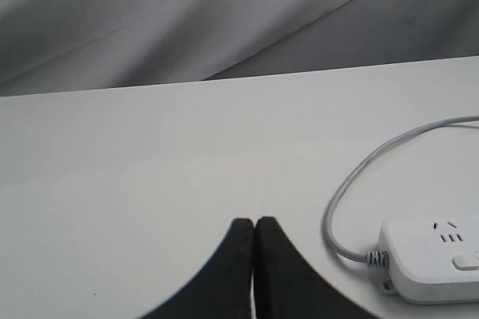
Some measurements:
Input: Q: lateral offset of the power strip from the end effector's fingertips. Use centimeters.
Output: right 14.3
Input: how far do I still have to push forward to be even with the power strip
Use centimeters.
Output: 14.7
